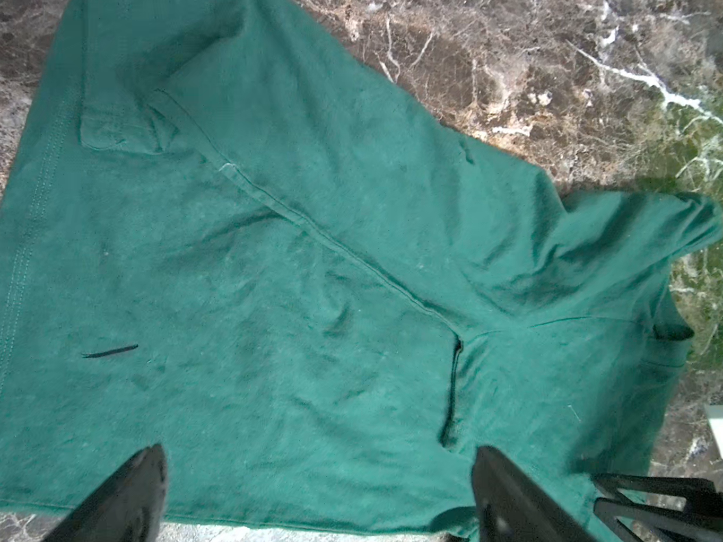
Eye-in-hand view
Operator: The cloth @ [352, 290] sideways from the fingers: how far? Roughly is fine. Say it as you would aloud.
Robot: Three centimetres right
Operator: how far in front of the tool tip is the cloth @ [352, 290], along the approach
Roughly is fine. Say it as you would aloud.
Robot: Eighteen centimetres
